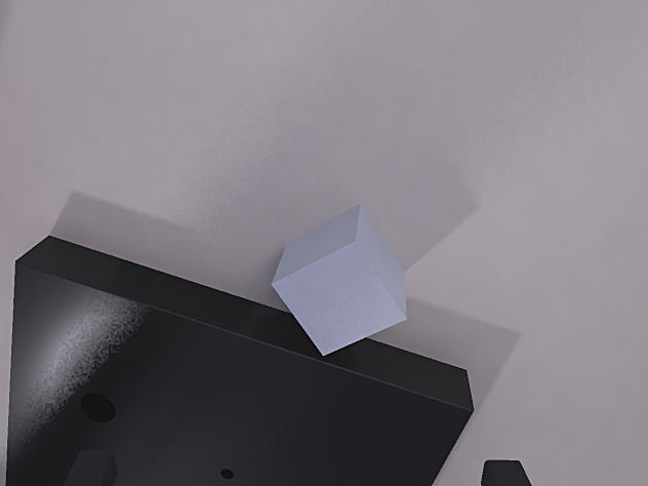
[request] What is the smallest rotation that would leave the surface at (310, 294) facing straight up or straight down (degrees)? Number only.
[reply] 0
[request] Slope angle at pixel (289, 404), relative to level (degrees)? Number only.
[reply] 0
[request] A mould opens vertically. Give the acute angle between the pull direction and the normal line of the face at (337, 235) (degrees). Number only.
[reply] 90
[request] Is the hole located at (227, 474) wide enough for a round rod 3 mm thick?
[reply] yes
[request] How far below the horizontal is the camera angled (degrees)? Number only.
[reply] 64
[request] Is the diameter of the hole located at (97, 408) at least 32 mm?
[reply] no
